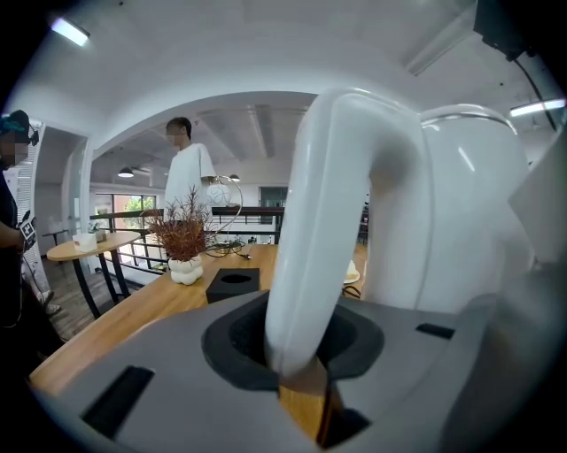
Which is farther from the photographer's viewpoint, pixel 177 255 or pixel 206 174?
pixel 206 174

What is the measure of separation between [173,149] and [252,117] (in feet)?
9.711

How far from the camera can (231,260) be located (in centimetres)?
57.2

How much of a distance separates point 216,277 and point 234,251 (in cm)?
38.5

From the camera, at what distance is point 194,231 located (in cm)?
34.2

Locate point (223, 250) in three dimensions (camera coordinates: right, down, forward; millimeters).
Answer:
(-324, 130, 667)

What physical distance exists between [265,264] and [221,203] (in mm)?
365

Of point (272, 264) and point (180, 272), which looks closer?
point (180, 272)

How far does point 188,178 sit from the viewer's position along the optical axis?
2.861 feet

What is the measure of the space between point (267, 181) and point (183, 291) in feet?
20.678

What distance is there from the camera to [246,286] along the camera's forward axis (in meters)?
0.274

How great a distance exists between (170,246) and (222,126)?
455.2cm

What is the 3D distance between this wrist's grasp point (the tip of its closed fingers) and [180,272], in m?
0.409

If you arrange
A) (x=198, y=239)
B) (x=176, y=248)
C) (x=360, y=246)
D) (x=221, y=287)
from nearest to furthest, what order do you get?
(x=221, y=287), (x=176, y=248), (x=198, y=239), (x=360, y=246)

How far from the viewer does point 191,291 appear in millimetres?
326

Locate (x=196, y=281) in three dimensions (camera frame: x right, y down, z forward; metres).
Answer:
(-0.296, 0.186, 0.380)

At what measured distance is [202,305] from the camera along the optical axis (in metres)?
0.278

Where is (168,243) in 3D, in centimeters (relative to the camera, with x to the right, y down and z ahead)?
(-31.8, 4.8, 29.8)

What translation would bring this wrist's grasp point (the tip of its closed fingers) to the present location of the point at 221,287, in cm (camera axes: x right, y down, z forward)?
(-14.7, 8.0, 15.1)

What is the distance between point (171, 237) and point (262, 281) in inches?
11.91

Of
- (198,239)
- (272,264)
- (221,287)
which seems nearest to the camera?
(221,287)

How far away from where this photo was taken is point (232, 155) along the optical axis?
17.415 ft

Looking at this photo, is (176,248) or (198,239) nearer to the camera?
(176,248)

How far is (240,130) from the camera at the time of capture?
367.0 cm

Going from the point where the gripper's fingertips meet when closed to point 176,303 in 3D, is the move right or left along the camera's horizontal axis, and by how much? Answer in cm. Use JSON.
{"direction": "left", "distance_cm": 29.1}

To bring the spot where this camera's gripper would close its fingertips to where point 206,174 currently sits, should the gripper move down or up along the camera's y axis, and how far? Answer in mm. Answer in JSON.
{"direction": "up", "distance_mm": 461}

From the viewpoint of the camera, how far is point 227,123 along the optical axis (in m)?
3.183
